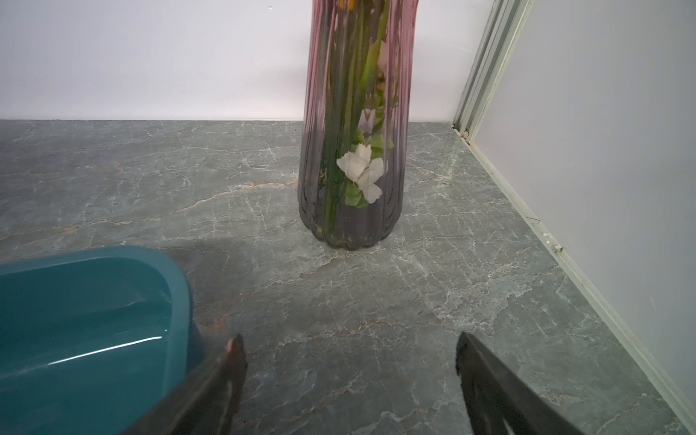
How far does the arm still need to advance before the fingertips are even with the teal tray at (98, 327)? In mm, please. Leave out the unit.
37

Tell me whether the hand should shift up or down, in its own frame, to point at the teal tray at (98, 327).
down

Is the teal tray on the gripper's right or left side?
left

